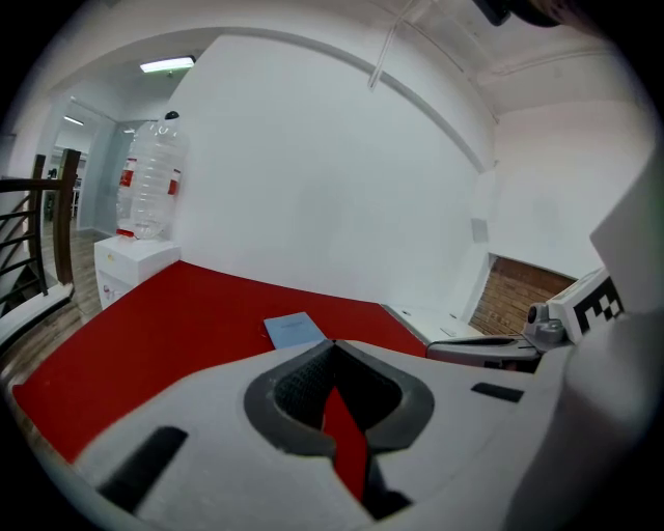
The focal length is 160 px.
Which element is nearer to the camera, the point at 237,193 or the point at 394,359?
the point at 394,359

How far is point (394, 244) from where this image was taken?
899mm

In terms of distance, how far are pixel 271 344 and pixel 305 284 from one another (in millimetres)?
437

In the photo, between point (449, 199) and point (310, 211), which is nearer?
point (310, 211)

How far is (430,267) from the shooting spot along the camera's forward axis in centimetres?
103.6

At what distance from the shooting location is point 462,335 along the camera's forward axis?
818 mm

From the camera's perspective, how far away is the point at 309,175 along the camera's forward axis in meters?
0.68

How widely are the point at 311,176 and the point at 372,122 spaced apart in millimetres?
492

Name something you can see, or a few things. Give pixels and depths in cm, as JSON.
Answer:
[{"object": "notebook", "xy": [294, 330], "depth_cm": 45.4}]

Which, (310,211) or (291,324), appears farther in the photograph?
(310,211)

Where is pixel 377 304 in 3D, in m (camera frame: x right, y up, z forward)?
(0.279, -0.255, 0.955)

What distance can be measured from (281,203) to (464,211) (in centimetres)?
136.6

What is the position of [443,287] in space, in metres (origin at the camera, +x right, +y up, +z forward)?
(0.926, -0.197, 1.148)

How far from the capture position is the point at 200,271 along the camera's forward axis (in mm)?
591

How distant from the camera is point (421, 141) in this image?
2.562 feet

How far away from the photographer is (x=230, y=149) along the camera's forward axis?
543 mm

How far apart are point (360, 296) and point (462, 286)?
1.10 metres

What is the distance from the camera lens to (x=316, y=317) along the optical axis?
0.60m
